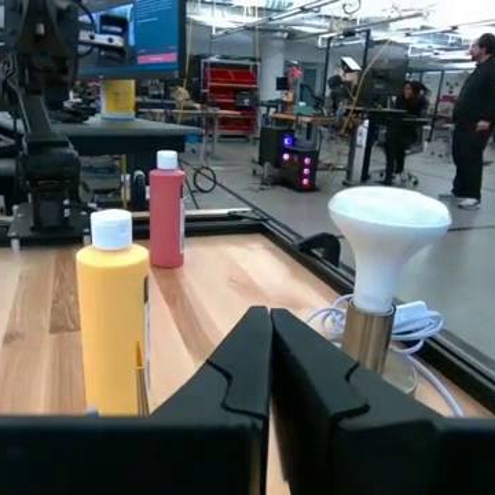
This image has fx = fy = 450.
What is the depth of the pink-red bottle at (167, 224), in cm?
63.8
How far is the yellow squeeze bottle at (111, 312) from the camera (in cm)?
32.7
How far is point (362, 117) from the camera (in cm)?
476.5
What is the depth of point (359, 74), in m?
4.693
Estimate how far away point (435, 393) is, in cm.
39.8
